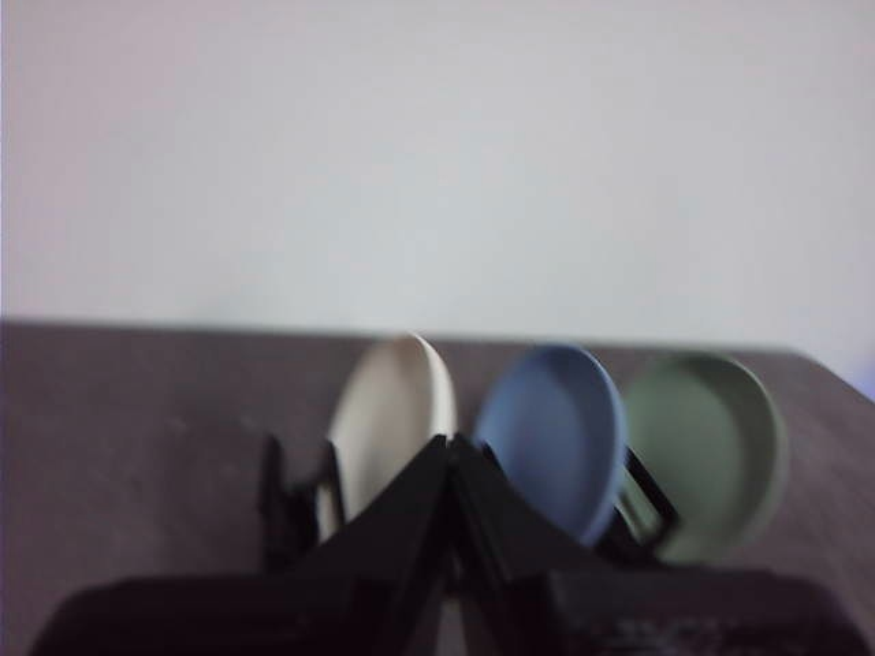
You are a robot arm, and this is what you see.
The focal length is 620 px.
hand lateral shift for the blue plate at <551, 422> ... right by 0.085 m
fingertips to the blue plate at <551, 422> along approach axis ... 0.352 m
